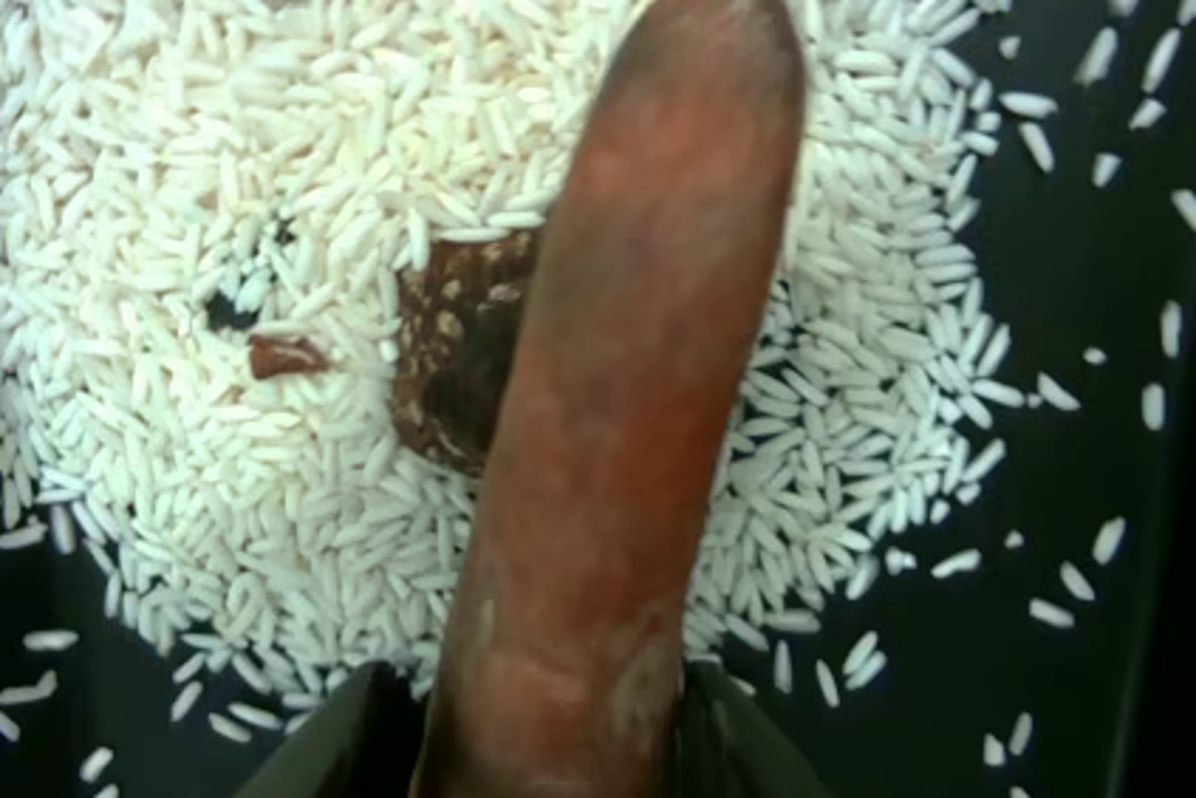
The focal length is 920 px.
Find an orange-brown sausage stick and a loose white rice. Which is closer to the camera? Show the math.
Orange-brown sausage stick: pixel (614, 360), depth ≈ 7.8 cm
Loose white rice: pixel (125, 213), depth ≈ 11.2 cm
Compare the depths: 7.8 < 11.2
Closer to the camera: orange-brown sausage stick
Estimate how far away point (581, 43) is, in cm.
10.7
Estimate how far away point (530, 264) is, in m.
0.108
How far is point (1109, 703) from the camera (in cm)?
12.3
